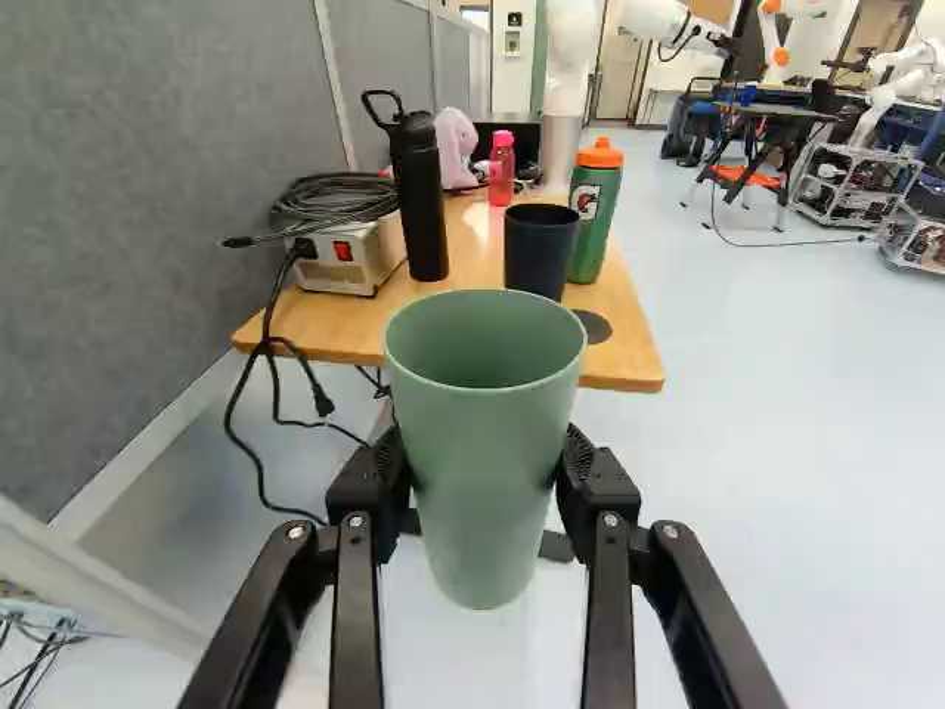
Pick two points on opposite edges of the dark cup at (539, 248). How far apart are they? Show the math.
Real size ~ 7.7 cm
Edge pixels: (505, 242), (570, 255)
Apparent size = sqrt((570 - 505)**2 + (255 - 242)**2) = 66 px
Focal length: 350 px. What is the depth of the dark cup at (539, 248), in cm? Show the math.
Depth = focal length * real size / apparent size = 350 * 7.7 / 66 = 40.8 cm
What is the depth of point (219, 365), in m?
0.53
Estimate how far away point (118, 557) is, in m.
0.40
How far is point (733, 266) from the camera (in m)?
2.33
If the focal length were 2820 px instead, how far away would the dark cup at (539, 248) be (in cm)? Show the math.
Depth = focal length * real size / apparent size = 2820 * 7.7 / 66 = 329.0 cm
